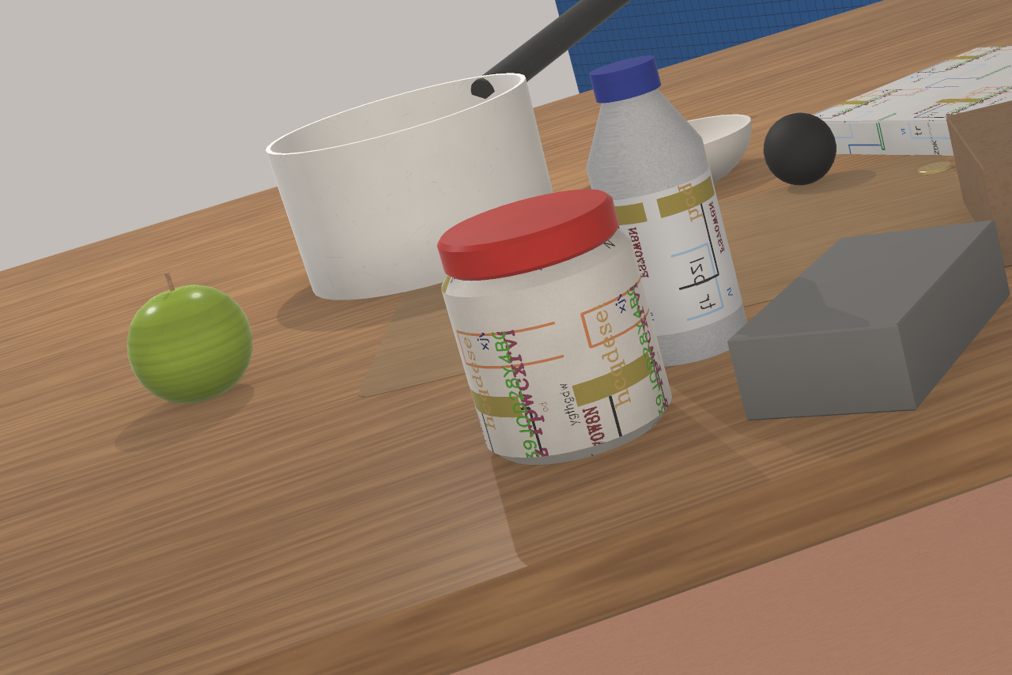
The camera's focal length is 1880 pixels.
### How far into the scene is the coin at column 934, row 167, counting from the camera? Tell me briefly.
42.0 inches, roughly.

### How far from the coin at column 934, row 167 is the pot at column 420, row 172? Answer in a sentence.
My estimate is 11.7 inches.

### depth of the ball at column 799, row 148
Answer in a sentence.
The ball at column 799, row 148 sits about 43.2 inches away.

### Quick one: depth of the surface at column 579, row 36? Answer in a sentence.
I'd estimate 51.2 inches.

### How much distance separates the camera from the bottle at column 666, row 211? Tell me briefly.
Close to 32.8 inches.

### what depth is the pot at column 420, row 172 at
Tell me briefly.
Approximately 43.8 inches.

